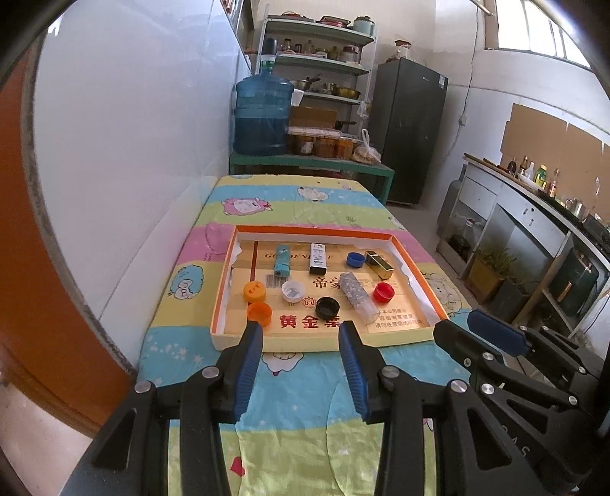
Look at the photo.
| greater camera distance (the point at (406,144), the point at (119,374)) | the point at (406,144) |
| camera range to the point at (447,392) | 2.5 in |
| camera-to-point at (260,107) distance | 33.4 in |
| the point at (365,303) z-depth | 11.7 in |
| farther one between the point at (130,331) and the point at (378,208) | the point at (378,208) |
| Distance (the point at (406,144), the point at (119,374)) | 92.3 in |
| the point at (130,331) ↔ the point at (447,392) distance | 11.4 in |
